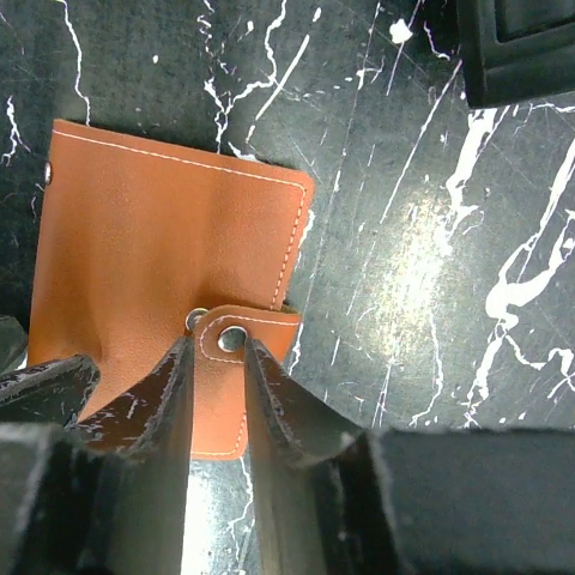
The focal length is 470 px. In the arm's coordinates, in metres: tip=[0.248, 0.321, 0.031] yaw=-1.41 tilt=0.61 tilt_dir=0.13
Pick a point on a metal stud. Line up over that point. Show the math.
Metal stud: pixel (234, 336)
Where the gripper would land: (220, 348)
Offset right in the image ≈ 0.005 m
Offset up in the image ≈ 0.004 m
Image right, in the arm's axes = (cos(yaw), sin(yaw)) = (cos(-1.41), sin(-1.41)) = (0.160, -0.987)
Image up, in the arm's axes = (-sin(yaw), cos(yaw)) = (0.987, 0.160)
Move = offset right × image right + offset up × image up = 0.005 × (0.160, -0.987) + 0.004 × (0.987, 0.160) = (0.005, -0.004) m
Goal = tip + move = (0.248, 0.321) + (0.005, -0.004) = (0.253, 0.317) m
Distance to move = √(0.005² + (-0.004)²) = 0.006 m
Lined up before the move (within 0.02 m)? 0.006 < 0.02, so yes
